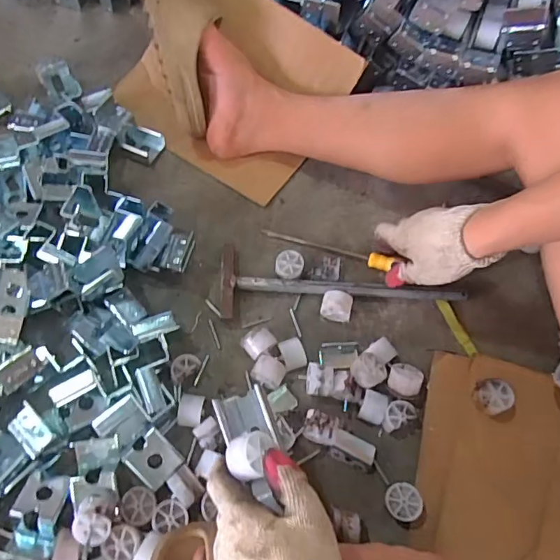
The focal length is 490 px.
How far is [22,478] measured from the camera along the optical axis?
1.576 ft

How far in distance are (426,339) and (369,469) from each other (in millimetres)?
169

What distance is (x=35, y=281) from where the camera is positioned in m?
0.513

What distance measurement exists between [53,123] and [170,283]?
0.277 metres

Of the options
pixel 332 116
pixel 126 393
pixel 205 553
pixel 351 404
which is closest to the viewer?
pixel 205 553

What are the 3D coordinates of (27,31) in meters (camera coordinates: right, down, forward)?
(-0.426, -0.419, 0.782)

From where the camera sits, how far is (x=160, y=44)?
1.992ft

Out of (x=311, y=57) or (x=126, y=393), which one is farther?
(x=311, y=57)

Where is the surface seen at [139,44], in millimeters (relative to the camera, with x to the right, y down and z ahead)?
(-231, -385, 773)

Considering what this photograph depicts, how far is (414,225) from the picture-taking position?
55.1 cm

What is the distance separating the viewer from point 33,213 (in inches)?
23.52

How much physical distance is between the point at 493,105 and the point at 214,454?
47.7 centimetres

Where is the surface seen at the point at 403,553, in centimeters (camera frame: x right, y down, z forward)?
(10.0, 22.5, 41.4)

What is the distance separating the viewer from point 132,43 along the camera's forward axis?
2.535 feet

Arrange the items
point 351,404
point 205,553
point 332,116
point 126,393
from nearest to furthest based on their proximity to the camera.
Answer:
1. point 205,553
2. point 126,393
3. point 351,404
4. point 332,116

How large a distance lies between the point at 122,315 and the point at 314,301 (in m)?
0.231

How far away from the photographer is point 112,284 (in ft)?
1.828

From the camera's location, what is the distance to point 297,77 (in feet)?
2.231

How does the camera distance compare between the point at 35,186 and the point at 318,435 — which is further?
the point at 35,186

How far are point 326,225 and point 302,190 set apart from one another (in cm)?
6.4

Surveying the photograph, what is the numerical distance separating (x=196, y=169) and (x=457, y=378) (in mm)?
431

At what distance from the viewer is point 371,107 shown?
1.928ft

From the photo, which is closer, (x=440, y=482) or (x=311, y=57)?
(x=440, y=482)
